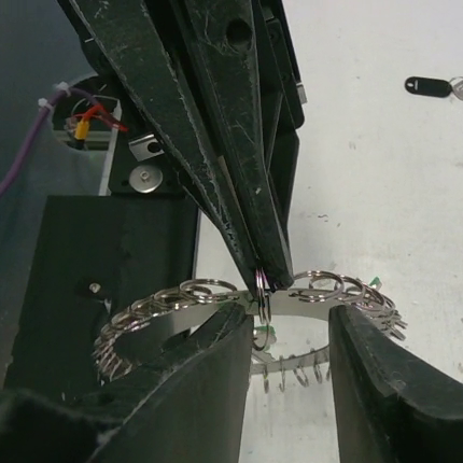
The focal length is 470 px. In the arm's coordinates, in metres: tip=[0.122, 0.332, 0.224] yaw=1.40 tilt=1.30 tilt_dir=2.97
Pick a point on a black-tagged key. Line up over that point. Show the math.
Black-tagged key: at (426, 86)
Going straight down, the gripper lands at: (288, 405)
Gap right in the picture ≈ 0.140 m
Gap up in the picture ≈ 0.312 m
Picture right, in the arm's axes = (cos(yaw), sin(yaw)) = (cos(1.40), sin(1.40)) = (0.170, 0.985)
Picture up, in the arm's axes = (-sin(yaw), cos(yaw)) = (-0.985, 0.170)
Move = gap right * picture right + gap up * picture up = 0.140 * (0.170, 0.985) + 0.312 * (-0.985, 0.170) = (-0.284, 0.191) m
Goal = tip + move = (0.122, 0.332) + (-0.284, 0.191) = (-0.162, 0.523) m
Distance to move = sqrt((-0.284)^2 + 0.191^2) = 0.342 m
Lined up already (within 0.02 m)? 0.342 >= 0.02, so no
